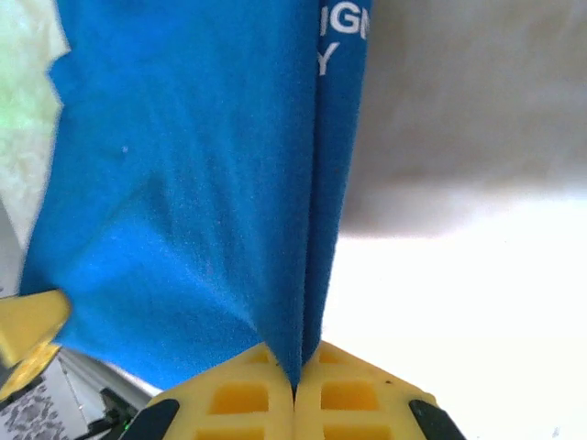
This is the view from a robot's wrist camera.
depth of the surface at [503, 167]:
11.3 centimetres
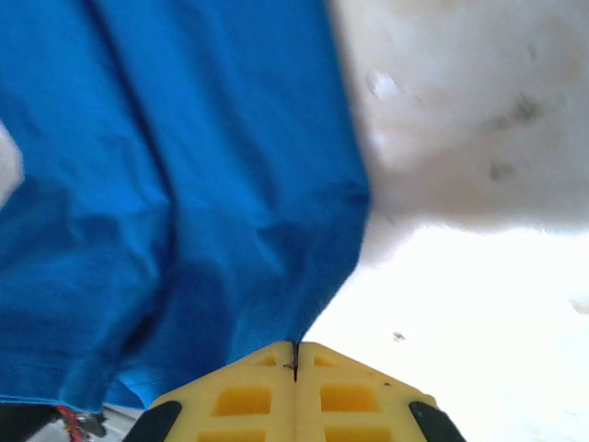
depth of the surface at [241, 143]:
13.8 centimetres
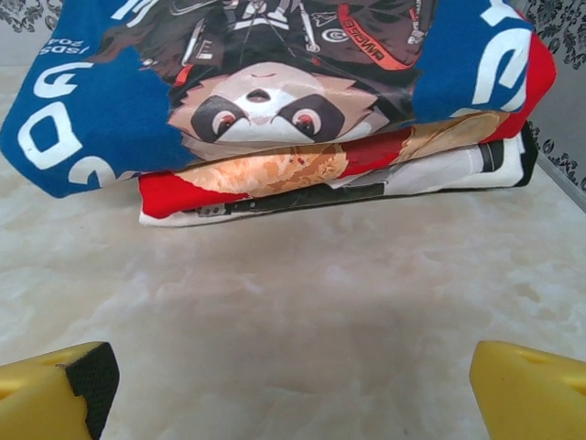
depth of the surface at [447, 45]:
14.1 centimetres
